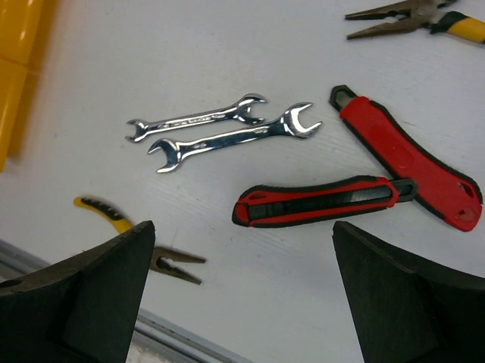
In the pointing direction, the distance still to close between the jaws and the silver open-end wrench @ column 238, row 111 is 6.2 inches.
The separation between the fingertips and the red-and-black handle @ column 263, row 207 measures 4.7 inches.
